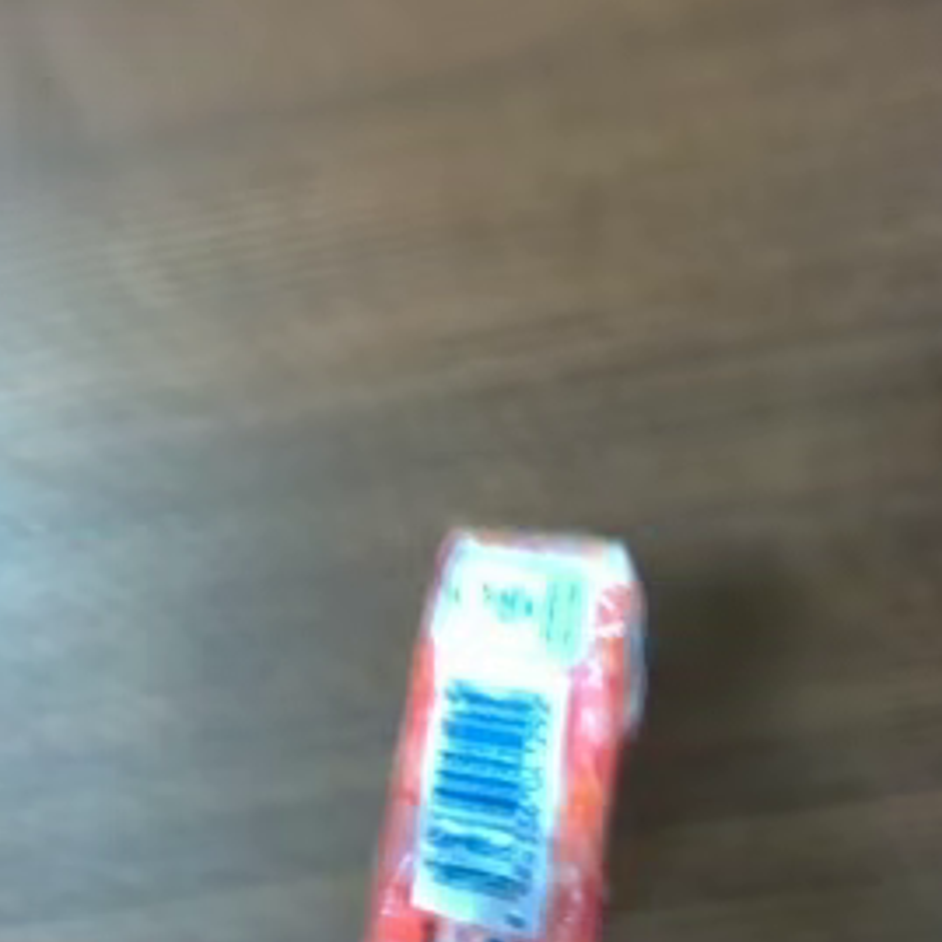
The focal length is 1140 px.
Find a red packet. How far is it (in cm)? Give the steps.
Pixel: (523, 709)
Opposite edges: (389, 810), (603, 846)
Size in pixels = sqrt((603 - 389)^2 + (846 - 810)^2) = 217 px
True size ≈ 2.6 cm
Depth = focal length * true size / size in pixels = 1140 * 2.6 / 217 = 13.7 cm
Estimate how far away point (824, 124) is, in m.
0.19
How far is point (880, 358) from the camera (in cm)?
18.9
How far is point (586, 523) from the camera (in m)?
0.19
